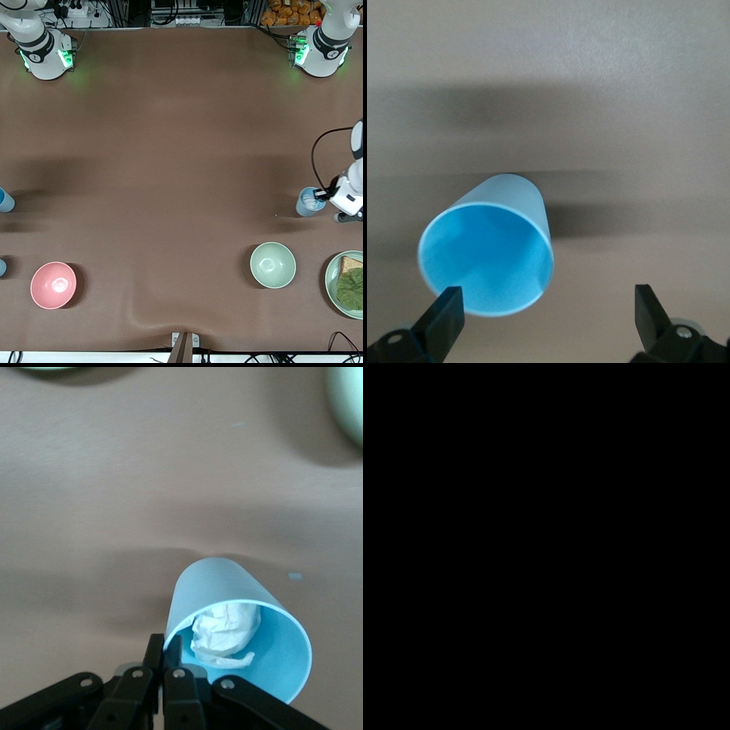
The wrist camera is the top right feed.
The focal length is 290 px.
tell me up or down in the wrist image to point at the sky-blue cup at <507, 220>
Answer:
Up
Is the sky-blue cup at <507, 220> leftward or rightward of the gripper?
Answer:
Left
Robot self-check: advance 20cm in gripper direction; still short of the sky-blue cup at <507, 220>? Return a boolean.
Answer:
False
